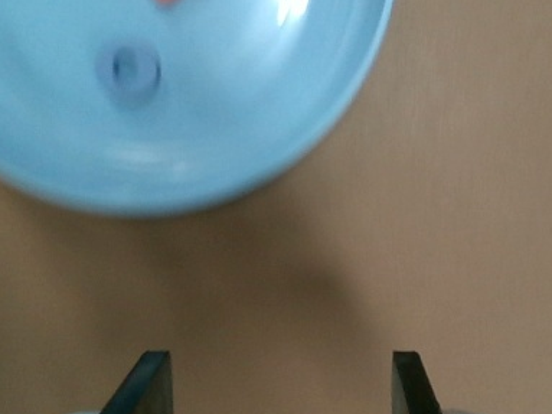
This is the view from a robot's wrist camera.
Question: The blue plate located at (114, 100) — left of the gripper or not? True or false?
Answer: True

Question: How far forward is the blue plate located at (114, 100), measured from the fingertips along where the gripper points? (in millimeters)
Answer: 70

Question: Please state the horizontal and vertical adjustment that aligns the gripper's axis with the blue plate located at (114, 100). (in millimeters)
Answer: 72 left / 83 up

